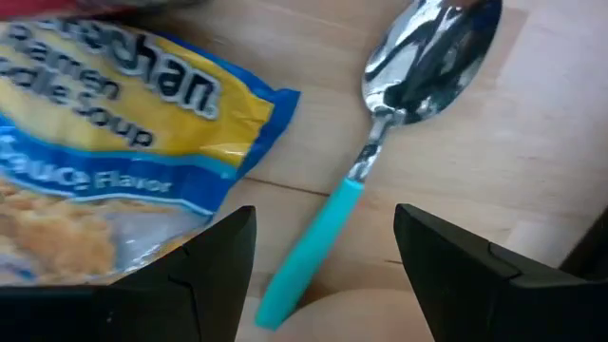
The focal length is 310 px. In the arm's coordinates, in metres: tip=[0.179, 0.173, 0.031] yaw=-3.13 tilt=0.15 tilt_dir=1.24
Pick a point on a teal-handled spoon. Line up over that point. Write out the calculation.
Teal-handled spoon: pixel (328, 223)
Going straight down, the gripper lands at: (329, 165)
Offset right in the image ~ 0.000 m
Offset up in the image ~ -0.026 m
Image right, in the arm's axes = (cos(yaw), sin(yaw)) = (cos(-3.13), sin(-3.13)) = (-1.000, -0.012)
Image up, in the arm's axes = (-sin(yaw), cos(yaw)) = (0.012, -1.000)
Move = offset right * image right + offset up * image up = 0.000 * (-1.000, -0.012) + (-0.026) * (0.012, -1.000) = (0.000, 0.026) m
New position = tip + move = (0.179, 0.173) + (0.000, 0.026) = (0.179, 0.199) m
Distance to move = sqrt(0.000**2 + 0.026**2) = 0.026 m
Already lined up (within 0.02 m)? 0.026 >= 0.02, so no
